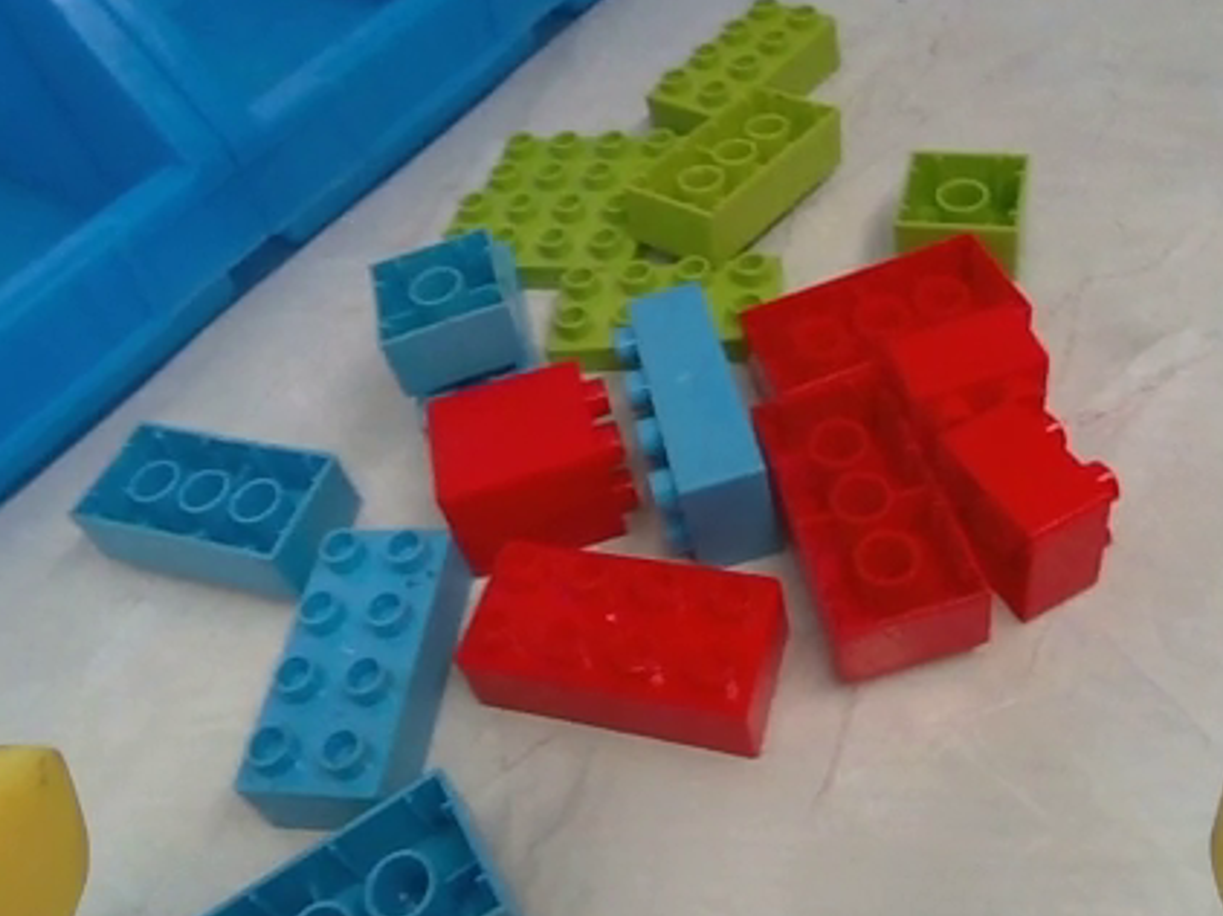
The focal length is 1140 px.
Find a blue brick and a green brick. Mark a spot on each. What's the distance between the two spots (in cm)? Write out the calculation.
Blue brick: pixel (360, 676), depth ≈ 24.1 cm
Green brick: pixel (960, 192), depth ≈ 30.5 cm
Gap in the image plane ≈ 18.4 cm
Depth gap = 30.5 - 24.1 = 6.4 cm
Distance = √(gap in the image plane² + depth gap²) = √(18.4² + 6.4²) = 19.5 cm
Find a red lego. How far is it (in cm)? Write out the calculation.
Pixel: (639, 647)
Edges: (476, 610), (777, 671)
Apparent span = √((777 - 476)² + (671 - 610)²) = 307 px
Physical span ≈ 6.5 cm
Distance from the camera = focal length · physical span / apparent span = 1140 · 6.5 / 307 = 24.1 cm
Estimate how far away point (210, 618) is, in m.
0.280
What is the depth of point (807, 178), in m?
0.336
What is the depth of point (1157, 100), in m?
0.347
